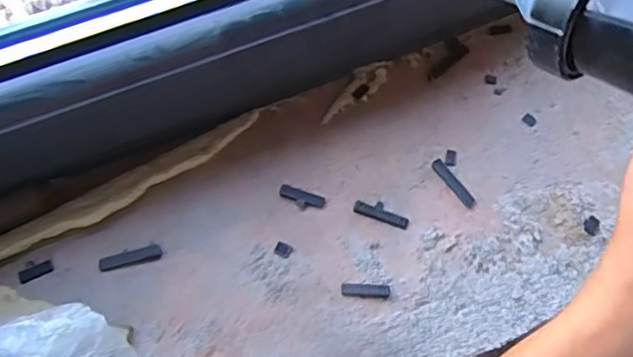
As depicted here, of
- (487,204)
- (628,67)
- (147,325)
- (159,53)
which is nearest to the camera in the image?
(628,67)

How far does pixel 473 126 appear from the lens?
0.470 meters

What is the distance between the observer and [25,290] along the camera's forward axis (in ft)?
1.308

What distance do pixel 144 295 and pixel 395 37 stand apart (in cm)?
27.6

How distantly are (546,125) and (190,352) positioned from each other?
1.034ft

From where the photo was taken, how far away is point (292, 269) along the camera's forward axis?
16.29 inches

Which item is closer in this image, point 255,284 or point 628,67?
point 628,67

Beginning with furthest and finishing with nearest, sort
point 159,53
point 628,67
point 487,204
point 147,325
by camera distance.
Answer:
point 487,204 → point 147,325 → point 159,53 → point 628,67

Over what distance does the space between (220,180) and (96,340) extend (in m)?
0.147

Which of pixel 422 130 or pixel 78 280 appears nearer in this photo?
pixel 78 280

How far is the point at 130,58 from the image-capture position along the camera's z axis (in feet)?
1.160

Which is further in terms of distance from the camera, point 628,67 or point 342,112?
point 342,112

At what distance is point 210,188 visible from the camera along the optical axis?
0.433 meters

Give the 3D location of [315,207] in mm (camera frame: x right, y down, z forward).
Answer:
(-1, 21, 431)

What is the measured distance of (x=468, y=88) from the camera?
483 millimetres

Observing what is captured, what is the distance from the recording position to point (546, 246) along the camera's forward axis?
16.87 inches

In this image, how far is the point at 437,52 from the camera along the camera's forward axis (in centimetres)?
49.0

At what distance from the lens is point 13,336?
1.070 ft

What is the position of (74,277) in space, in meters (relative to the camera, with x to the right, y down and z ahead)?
(-0.164, 0.067, 0.406)

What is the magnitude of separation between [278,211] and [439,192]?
0.120m

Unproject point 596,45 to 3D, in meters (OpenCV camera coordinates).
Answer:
(0.125, -0.059, 0.267)

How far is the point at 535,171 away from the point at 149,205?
288mm

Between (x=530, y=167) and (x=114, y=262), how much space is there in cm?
31.2
